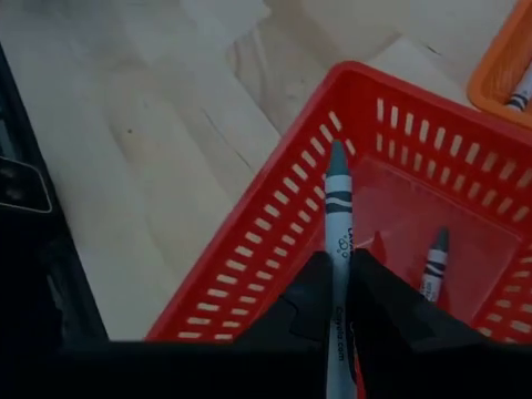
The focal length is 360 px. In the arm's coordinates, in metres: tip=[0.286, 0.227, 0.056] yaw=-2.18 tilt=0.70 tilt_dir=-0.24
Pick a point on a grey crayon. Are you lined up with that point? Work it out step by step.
Grey crayon: at (336, 232)
Where the gripper would land if lowered vertically: (371, 278)
Offset right in the picture ≈ 0.001 m
Offset up in the picture ≈ 0.007 m
Picture right, in the arm's axes = (cos(yaw), sin(yaw)) = (cos(-2.18), sin(-2.18)) = (-0.572, -0.820)
Picture up, in the arm's axes = (-sin(yaw), cos(yaw)) = (0.820, -0.572)
Move = offset right · picture right + offset up · picture up = 0.001 · (-0.572, -0.820) + 0.007 · (0.820, -0.572) = (0.005, -0.005) m
Goal = tip + move = (0.286, 0.227) + (0.005, -0.005) = (0.291, 0.222) m
Distance to move = √(0.005² + (-0.005)²) = 0.007 m
Lined up (within 0.02 m)? 0.007 < 0.02, so yes
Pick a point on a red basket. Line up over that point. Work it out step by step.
Red basket: at (280, 232)
Where the gripper would land if lowered vertically: (371, 278)
Offset right in the picture ≈ -0.039 m
Offset up in the picture ≈ 0.021 m
Picture right, in the arm's axes = (cos(yaw), sin(yaw)) = (cos(-2.18), sin(-2.18)) = (-0.572, -0.820)
Picture up, in the arm's axes = (-sin(yaw), cos(yaw)) = (0.820, -0.572)
Move = offset right · picture right + offset up · picture up = -0.039 · (-0.572, -0.820) + 0.021 · (0.820, -0.572) = (0.040, 0.020) m
Goal = tip + move = (0.286, 0.227) + (0.040, 0.020) = (0.326, 0.247) m
Distance to move = √(0.040² + 0.020²) = 0.045 m
Already lined up (within 0.02 m)? 0.045 ≥ 0.02, so no
